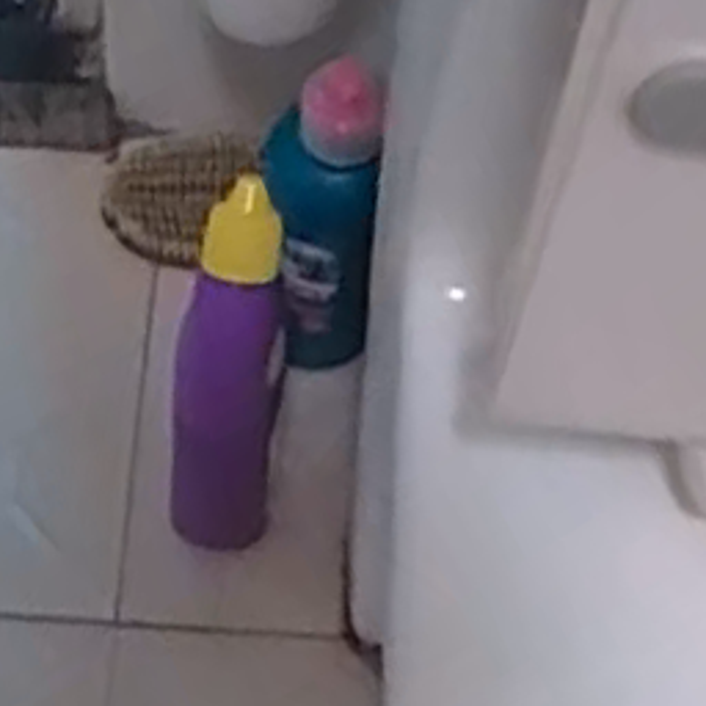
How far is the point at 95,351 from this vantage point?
0.83 metres

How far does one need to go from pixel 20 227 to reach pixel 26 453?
12.7 cm

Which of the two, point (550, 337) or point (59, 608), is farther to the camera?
point (59, 608)

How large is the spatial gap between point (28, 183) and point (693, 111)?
25.49 inches

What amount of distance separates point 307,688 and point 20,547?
15.8cm

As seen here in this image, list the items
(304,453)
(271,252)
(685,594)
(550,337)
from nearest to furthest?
(550,337) < (685,594) < (271,252) < (304,453)

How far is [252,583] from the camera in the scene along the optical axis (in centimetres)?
79.1

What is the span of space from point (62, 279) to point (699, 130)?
0.62 m

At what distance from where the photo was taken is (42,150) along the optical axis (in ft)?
2.82

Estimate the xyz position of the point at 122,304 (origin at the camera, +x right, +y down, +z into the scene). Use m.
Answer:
(-0.124, -0.026, 0.840)

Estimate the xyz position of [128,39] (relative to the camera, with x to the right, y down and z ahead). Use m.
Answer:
(-0.127, -0.176, 0.865)

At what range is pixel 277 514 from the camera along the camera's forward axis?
0.80 meters

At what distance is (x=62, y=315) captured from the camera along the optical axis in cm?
83.2

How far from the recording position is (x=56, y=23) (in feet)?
2.91

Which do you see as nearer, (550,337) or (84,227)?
(550,337)

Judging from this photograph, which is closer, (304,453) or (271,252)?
(271,252)

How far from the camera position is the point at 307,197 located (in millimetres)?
703

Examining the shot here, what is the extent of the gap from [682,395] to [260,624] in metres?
0.47

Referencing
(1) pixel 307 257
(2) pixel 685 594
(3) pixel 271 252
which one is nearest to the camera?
(2) pixel 685 594

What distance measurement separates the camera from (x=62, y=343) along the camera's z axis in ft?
2.71

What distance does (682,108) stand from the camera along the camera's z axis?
254mm

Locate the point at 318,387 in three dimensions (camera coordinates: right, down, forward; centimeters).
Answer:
(-1.8, 1.8, 82.7)

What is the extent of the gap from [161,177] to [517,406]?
21.72 inches
